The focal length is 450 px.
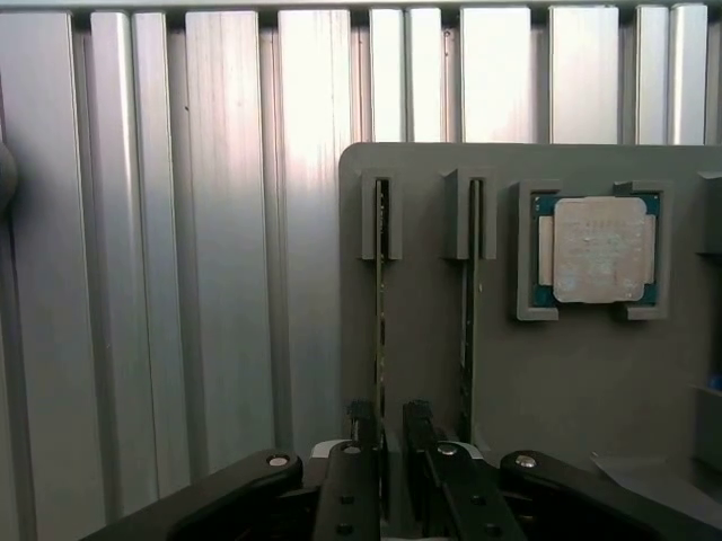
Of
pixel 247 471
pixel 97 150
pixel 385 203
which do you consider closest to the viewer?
pixel 247 471

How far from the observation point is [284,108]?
0.192 m

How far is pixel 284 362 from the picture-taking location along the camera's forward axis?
199 mm

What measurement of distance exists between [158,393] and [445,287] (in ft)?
0.445

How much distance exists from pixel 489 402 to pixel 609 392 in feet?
0.179

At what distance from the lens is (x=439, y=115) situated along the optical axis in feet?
0.638

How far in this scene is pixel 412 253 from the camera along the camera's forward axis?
0.624 feet

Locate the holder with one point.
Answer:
[429,371]

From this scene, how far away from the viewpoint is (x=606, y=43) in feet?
0.638

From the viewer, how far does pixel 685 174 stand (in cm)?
19.2

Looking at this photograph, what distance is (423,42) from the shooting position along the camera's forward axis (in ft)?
0.631

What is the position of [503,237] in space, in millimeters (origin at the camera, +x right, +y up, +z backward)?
(61, 16, -188)

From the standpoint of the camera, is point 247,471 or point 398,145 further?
point 398,145

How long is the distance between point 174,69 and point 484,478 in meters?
0.199

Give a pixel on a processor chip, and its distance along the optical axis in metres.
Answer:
(597, 248), 0.178 metres

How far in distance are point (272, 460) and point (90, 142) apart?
0.166 metres

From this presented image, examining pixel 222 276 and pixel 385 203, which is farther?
pixel 222 276

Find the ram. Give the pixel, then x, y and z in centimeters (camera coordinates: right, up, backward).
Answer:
(380,281), at (0.8, -0.2, -17.3)

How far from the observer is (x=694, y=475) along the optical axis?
0.200m

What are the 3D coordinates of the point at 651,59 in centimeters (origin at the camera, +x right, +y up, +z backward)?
(13.0, 9.7, -19.6)

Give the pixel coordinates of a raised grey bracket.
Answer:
(369, 214)
